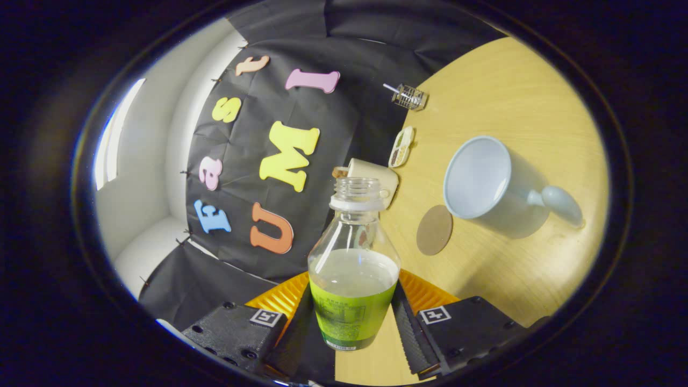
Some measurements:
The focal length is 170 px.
In this picture, how far from the camera is the round brown coaster at (434, 229)? Give it in centimeters. A rough figure will do. Reply in plain English.
Answer:
About 31 centimeters.
How much more remote from the camera is the spot at pixel (237, 191) than the spot at pixel (387, 97)? Give it in centimeters. A rough figure will do. Reply in plain English.
Answer:
Roughly 22 centimeters.
What is the depth value of the spot at pixel (252, 194)? Give it in centimeters. A rough figure will do. Reply in plain English.
Answer:
Somewhere near 89 centimeters.
what is distance of the spot at pixel (409, 81) to the camera
Give it in centimeters. A rough figure will do. Reply in plain English.
Answer:
Roughly 63 centimeters.
